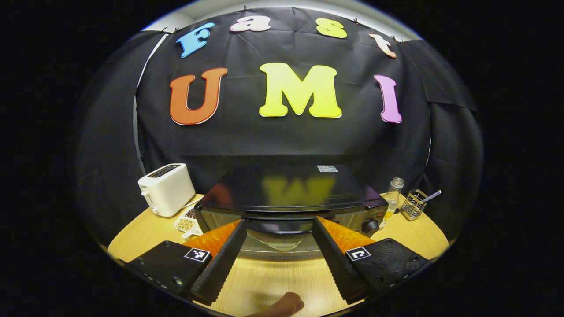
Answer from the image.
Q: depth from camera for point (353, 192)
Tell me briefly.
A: The distance from the camera to point (353, 192) is 0.220 metres.
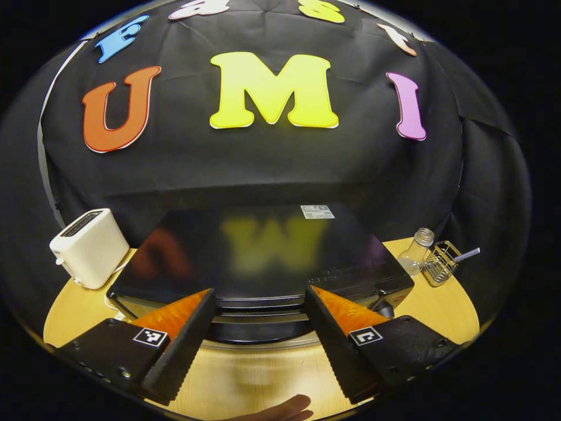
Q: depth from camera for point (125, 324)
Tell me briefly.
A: The distance from the camera to point (125, 324) is 0.053 metres.
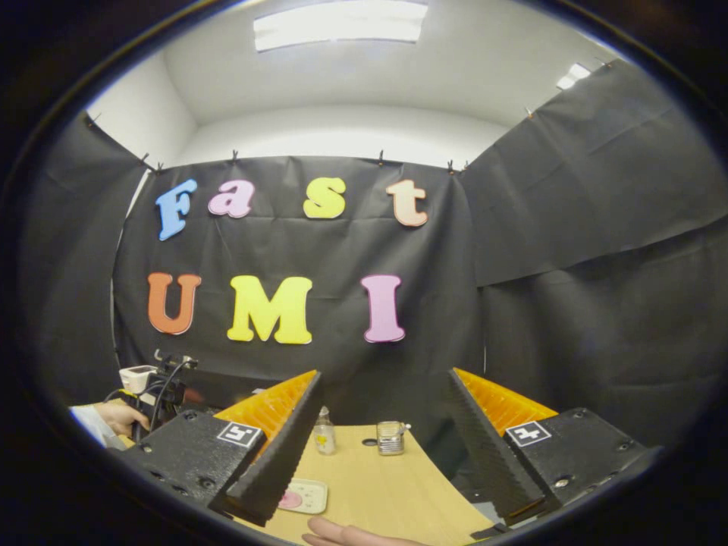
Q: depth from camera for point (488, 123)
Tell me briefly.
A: The distance from the camera to point (488, 123) is 1.938 metres.
